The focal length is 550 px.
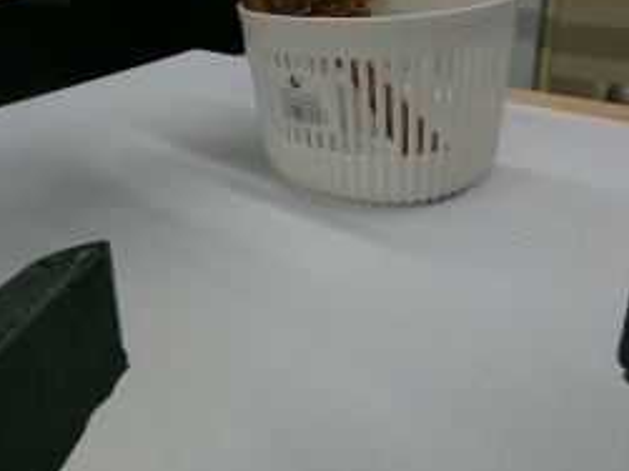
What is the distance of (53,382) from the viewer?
7.1 centimetres

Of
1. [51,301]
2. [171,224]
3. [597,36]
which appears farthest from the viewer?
[597,36]

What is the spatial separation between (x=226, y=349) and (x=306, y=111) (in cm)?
13.3

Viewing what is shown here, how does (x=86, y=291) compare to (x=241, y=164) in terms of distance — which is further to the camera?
(x=241, y=164)

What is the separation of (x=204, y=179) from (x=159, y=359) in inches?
6.49

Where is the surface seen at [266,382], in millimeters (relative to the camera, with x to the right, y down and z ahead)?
(-17, 53, 200)

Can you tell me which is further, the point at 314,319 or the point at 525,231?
the point at 525,231

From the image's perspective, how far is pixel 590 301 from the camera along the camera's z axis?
0.725ft

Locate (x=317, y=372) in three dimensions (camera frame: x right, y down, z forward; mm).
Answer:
(1, 50, 202)

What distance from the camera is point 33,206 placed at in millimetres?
340

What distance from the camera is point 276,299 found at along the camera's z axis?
24.1 centimetres

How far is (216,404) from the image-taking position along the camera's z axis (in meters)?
0.192

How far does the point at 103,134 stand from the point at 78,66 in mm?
485

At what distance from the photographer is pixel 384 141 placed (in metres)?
0.279

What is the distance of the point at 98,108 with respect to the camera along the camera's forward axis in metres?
0.506

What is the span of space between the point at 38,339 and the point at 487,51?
0.257 m

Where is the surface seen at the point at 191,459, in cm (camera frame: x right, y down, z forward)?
(-3.9, 7.1, 17.4)

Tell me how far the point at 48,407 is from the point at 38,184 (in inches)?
13.43

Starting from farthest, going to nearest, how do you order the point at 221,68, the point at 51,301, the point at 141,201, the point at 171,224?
the point at 221,68 > the point at 141,201 > the point at 171,224 > the point at 51,301

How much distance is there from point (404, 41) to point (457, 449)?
0.578 ft

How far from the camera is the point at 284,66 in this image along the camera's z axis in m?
0.280

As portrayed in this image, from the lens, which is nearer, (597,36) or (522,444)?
(522,444)

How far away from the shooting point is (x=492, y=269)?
0.805 feet
